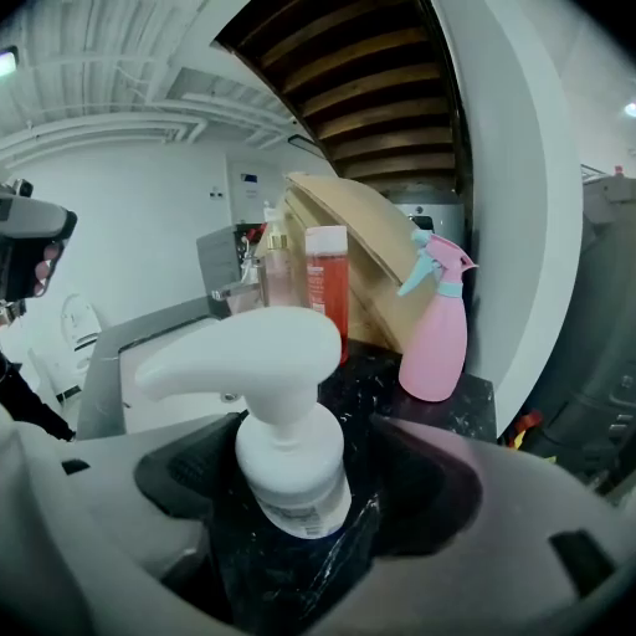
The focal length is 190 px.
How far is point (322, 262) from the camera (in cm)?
23.6
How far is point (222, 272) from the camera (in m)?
0.934
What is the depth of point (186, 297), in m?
2.142
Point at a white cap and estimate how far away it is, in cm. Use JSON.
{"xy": [327, 241], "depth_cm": 22.6}
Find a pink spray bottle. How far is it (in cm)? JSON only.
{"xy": [436, 329], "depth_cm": 19.6}
